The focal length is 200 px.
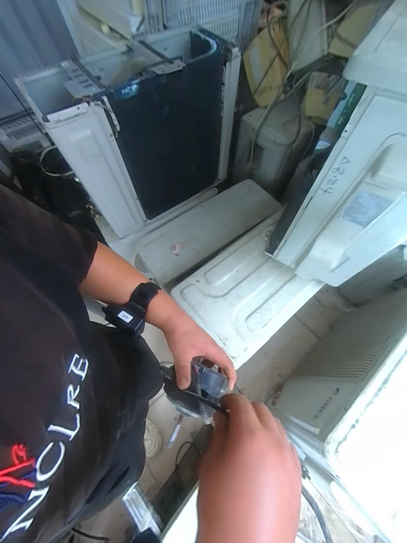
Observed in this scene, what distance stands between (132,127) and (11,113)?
103.2cm

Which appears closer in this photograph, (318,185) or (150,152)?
(318,185)

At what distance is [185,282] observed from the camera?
730 millimetres

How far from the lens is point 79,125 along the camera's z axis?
1.837 ft

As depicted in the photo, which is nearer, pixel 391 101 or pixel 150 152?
pixel 391 101

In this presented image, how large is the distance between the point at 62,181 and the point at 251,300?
1.083 metres

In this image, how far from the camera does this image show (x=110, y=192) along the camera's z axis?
0.748m

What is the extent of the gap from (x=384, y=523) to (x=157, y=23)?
183.0 cm

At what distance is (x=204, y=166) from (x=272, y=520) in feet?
4.222

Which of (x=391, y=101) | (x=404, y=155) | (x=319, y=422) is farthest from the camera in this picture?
(x=319, y=422)

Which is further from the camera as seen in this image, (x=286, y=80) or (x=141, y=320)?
(x=286, y=80)

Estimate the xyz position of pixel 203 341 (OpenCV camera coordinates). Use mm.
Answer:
(0, 117, 345)

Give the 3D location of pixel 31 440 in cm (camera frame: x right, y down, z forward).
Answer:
(-15.1, 14.8, 18.0)

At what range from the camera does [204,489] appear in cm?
16.6

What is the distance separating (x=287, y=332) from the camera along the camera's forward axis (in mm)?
1325

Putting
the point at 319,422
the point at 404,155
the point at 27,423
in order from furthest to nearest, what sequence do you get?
the point at 319,422 → the point at 404,155 → the point at 27,423

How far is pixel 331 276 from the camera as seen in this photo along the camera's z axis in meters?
0.658

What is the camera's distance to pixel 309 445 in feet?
2.016

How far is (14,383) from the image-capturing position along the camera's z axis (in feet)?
0.548

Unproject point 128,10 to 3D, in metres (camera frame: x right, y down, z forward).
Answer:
(-0.275, -0.959, 0.752)

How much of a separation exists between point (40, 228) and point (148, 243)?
733mm

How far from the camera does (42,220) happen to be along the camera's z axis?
0.852ft

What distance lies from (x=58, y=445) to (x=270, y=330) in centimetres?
59.0
